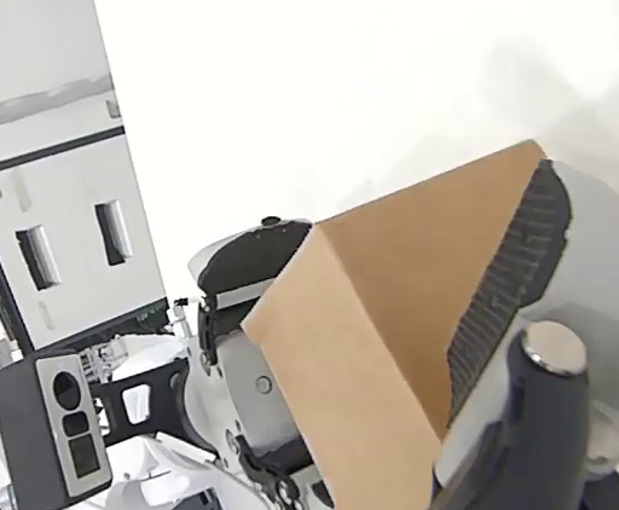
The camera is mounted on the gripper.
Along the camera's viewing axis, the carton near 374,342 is 5.9 inches out.
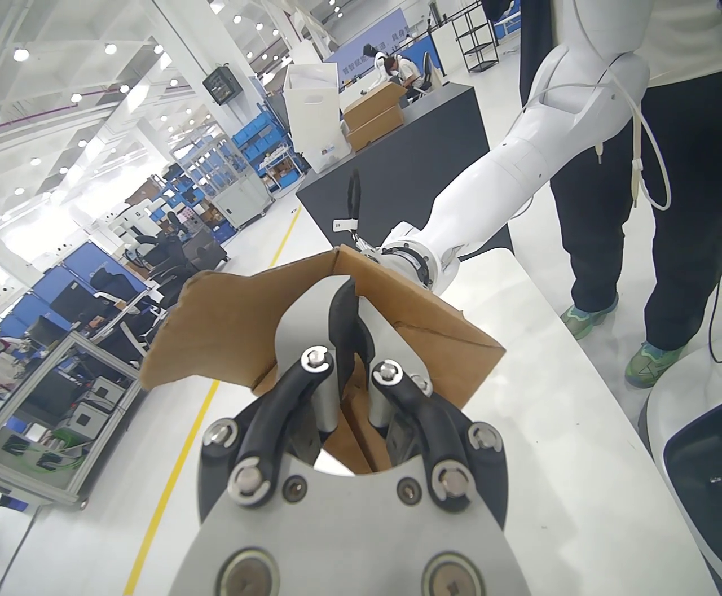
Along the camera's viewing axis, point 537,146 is 12.6 inches out.
